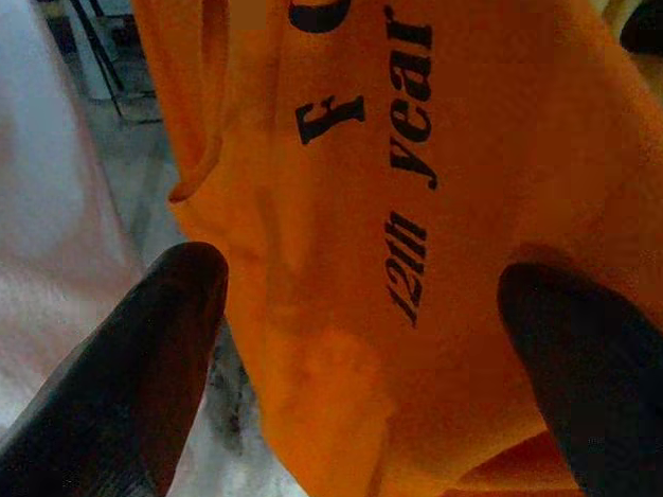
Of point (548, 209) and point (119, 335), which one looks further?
point (548, 209)

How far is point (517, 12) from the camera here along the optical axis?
80mm

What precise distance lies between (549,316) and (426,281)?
0.197ft

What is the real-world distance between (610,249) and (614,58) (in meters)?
0.035

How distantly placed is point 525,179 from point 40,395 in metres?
0.094

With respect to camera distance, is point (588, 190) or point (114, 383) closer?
point (114, 383)

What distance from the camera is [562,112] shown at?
0.264 ft

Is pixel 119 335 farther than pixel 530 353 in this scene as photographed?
No

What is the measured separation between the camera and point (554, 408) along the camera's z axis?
80 millimetres

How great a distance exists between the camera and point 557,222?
91mm

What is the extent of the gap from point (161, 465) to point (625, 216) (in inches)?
3.63

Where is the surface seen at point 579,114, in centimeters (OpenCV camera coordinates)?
(4.6, -2.5, 7.8)

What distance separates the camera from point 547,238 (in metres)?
0.095

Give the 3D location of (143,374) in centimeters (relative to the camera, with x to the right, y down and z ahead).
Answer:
(-2.7, 1.8, 6.1)

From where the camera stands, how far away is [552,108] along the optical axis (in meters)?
0.082

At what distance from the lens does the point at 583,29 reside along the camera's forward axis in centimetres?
7.3

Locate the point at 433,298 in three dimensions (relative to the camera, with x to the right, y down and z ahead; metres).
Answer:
(0.032, 0.016, 0.137)

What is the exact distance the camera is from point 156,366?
6.4 centimetres

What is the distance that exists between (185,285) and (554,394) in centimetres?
7.1

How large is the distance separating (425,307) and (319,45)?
0.301ft

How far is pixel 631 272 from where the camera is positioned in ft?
0.264
